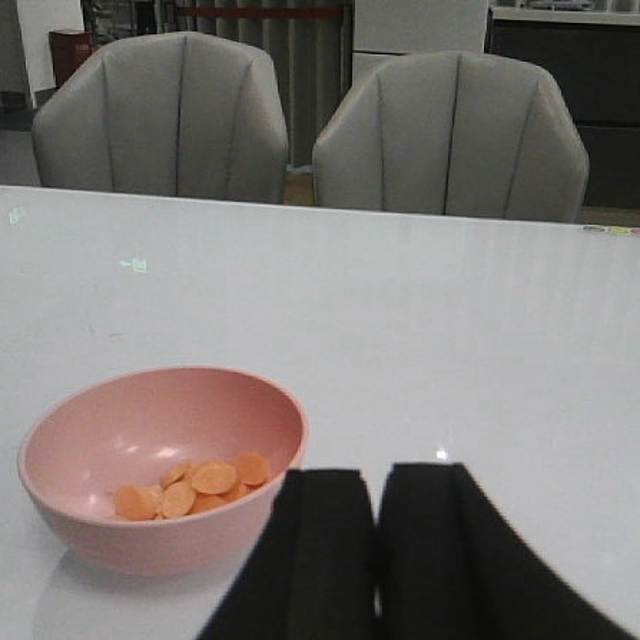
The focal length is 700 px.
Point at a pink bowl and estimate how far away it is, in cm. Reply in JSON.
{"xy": [123, 430], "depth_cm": 38.4}
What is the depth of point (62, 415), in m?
0.358
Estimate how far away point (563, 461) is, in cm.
43.1
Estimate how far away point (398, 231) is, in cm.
82.3
